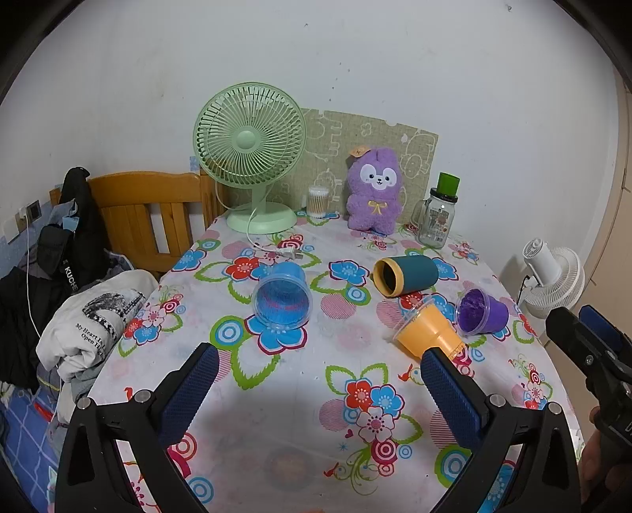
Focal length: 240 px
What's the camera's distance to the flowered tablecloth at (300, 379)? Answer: about 25.3 centimeters
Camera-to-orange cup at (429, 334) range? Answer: about 25.5 centimeters
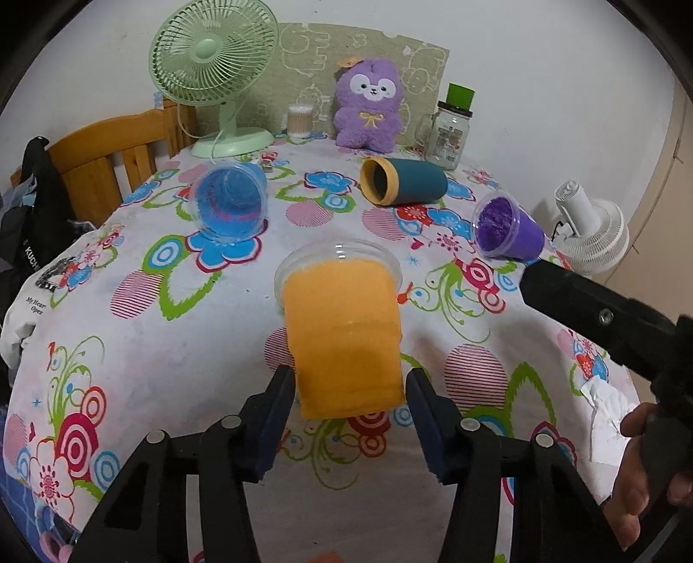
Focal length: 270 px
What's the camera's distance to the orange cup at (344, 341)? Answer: about 11.7 centimeters
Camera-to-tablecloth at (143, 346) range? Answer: about 15.1 centimeters
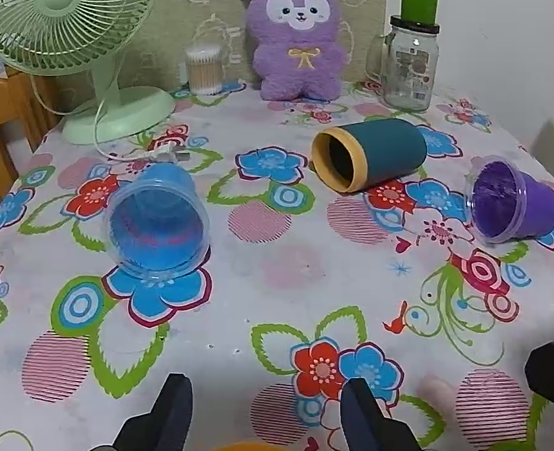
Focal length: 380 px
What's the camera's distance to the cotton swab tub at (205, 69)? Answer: about 54.8 centimeters
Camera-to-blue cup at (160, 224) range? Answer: about 31.2 centimeters
